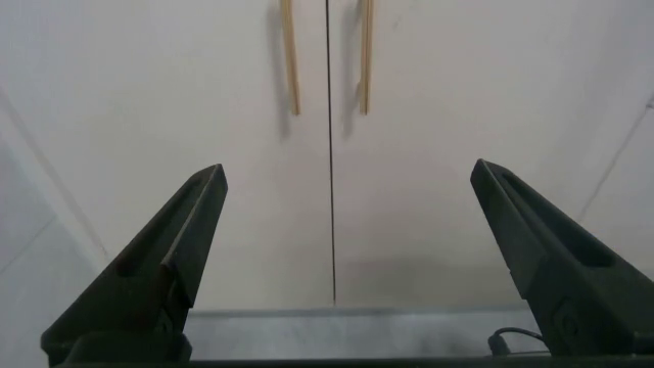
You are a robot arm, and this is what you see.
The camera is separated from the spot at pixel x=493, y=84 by 39 cm.
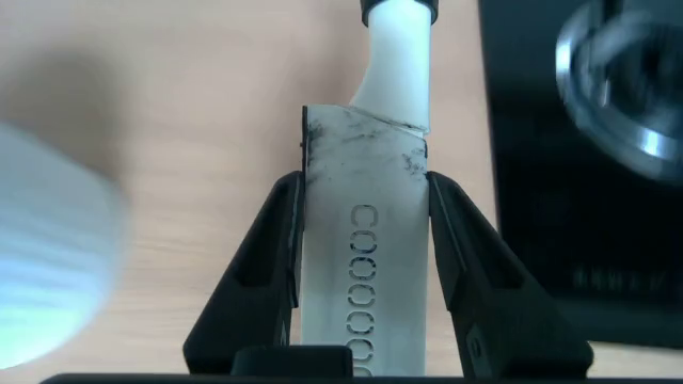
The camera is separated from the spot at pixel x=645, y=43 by 34 cm.
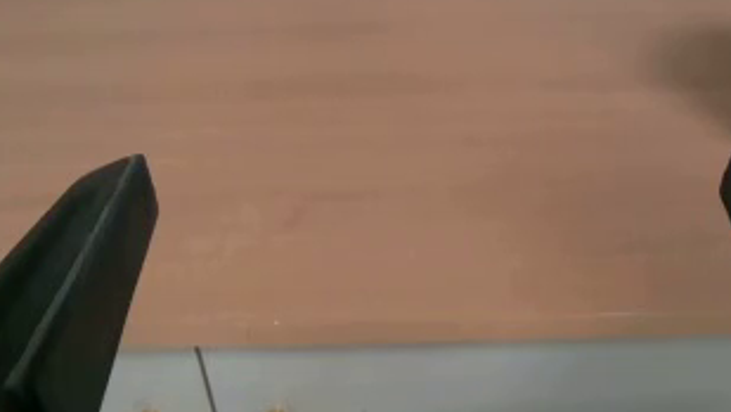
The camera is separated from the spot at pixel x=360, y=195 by 49 cm.
